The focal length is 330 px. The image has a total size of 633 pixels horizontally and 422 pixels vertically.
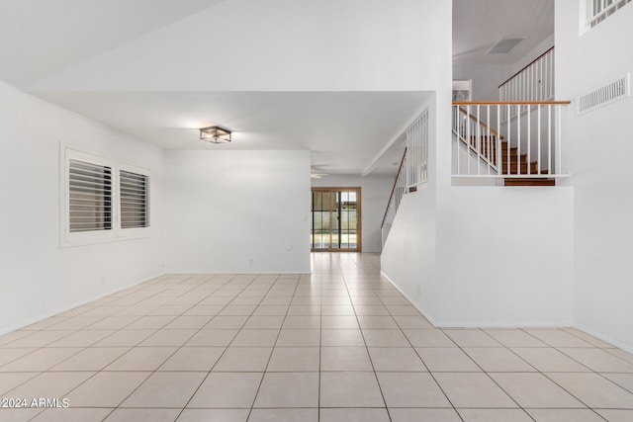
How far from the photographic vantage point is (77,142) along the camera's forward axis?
14.3ft

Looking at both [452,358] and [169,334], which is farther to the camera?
[169,334]

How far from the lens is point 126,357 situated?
2.81 m

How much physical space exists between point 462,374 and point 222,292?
3.71 metres

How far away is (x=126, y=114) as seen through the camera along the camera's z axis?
4.37m

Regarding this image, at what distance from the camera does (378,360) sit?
2.74 meters

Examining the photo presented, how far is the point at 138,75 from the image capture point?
3.57 m

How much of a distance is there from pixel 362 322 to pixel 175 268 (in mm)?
4512

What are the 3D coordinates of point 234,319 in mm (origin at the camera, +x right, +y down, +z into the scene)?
(-945, 1260, 3814)

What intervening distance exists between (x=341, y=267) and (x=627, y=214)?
17.8 feet

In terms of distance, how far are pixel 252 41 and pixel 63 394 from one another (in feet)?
11.7

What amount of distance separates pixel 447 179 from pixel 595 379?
6.86 feet

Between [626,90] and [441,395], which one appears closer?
[441,395]

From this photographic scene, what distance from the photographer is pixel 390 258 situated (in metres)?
6.12

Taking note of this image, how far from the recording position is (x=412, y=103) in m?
4.03

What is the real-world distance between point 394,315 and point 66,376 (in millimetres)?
3177

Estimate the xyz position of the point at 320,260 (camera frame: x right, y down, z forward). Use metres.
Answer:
(0.12, 1.35, 8.97)

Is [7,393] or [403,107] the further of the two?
[403,107]

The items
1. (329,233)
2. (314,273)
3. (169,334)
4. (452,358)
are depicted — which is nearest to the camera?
(452,358)

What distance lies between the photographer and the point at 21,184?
353 cm

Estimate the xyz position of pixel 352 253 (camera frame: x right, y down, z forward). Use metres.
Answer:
(1.17, 1.38, 10.71)

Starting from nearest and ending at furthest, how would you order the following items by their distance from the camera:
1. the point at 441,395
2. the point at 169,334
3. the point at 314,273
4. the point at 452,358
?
the point at 441,395
the point at 452,358
the point at 169,334
the point at 314,273

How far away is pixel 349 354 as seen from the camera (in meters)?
2.86
